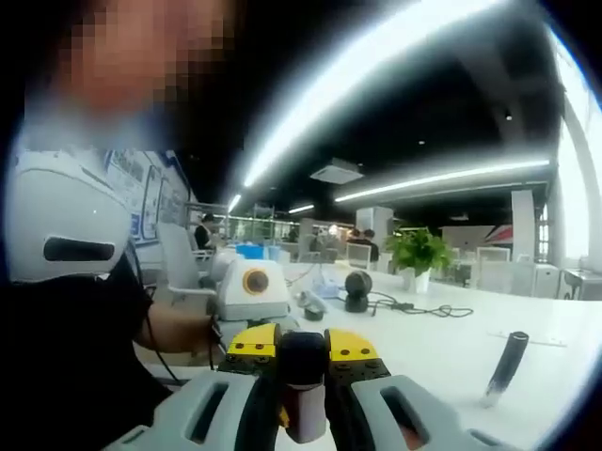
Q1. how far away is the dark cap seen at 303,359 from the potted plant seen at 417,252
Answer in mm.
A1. Approximately 862 millimetres.

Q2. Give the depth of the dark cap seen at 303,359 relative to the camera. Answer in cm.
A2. The camera is 8.3 centimetres from the dark cap seen at 303,359.

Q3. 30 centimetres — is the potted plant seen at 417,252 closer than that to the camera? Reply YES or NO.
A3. NO

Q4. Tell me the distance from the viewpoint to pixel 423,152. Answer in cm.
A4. It's 277.2 centimetres away.

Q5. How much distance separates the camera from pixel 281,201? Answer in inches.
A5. That's 225.2 inches.

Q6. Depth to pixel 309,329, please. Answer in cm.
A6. Depth: 47.5 centimetres.

